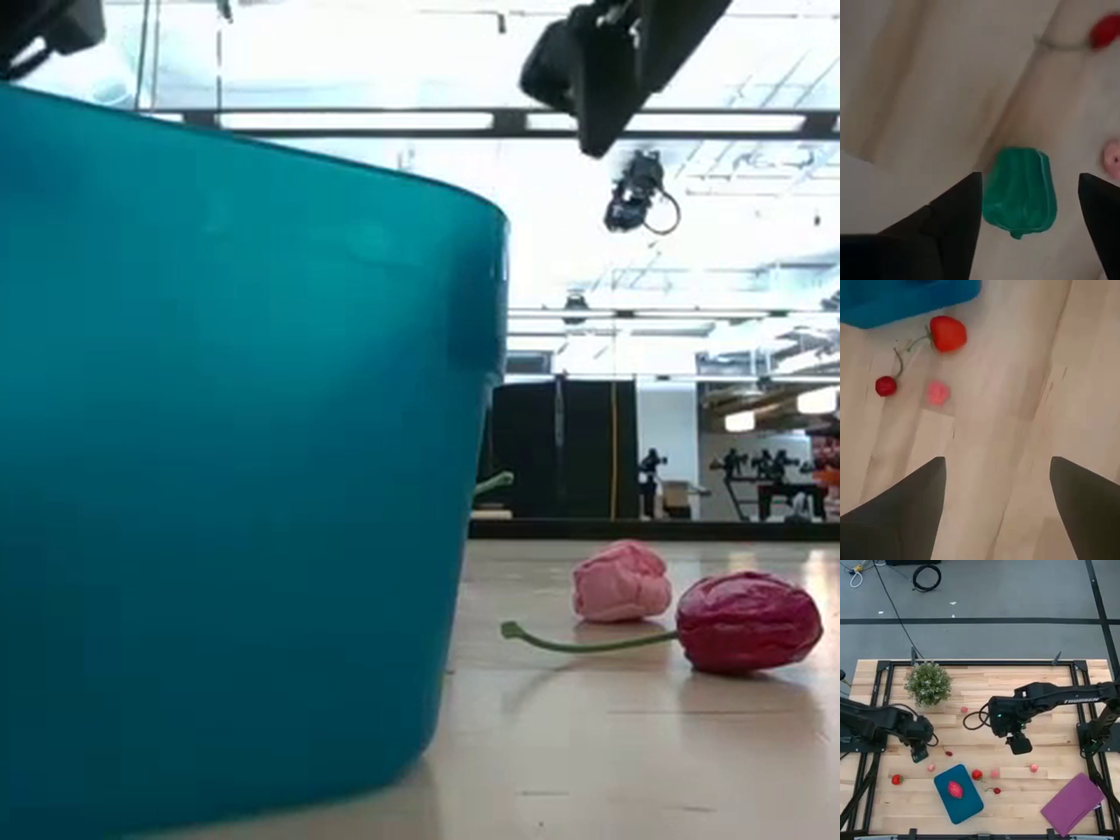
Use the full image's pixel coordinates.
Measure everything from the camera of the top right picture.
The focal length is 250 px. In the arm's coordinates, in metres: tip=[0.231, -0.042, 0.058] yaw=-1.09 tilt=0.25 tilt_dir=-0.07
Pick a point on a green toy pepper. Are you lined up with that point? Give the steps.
Green toy pepper: at (1021, 190)
Going straight down, the gripper lands at: (1013, 161)
Gap right in the image ~ 0.004 m
Gap up in the image ~ -0.016 m
Image right, in the arm's axes = (cos(yaw), sin(yaw)) = (cos(-1.09), sin(-1.09)) = (0.462, -0.887)
Image up, in the arm's axes = (-sin(yaw), cos(yaw)) = (0.887, 0.462)
Move = gap right * image right + gap up * image up = 0.004 * (0.462, -0.887) + (-0.016) * (0.887, 0.462) = (-0.012, -0.011) m
Target = tip + move = (0.231, -0.042) + (-0.012, -0.011) = (0.219, -0.053) m
Distance to move = sqrt((-0.012)**2 + (-0.011)**2) = 0.016 m
Lined up (within 0.02 m)? 0.016 < 0.02, so yes
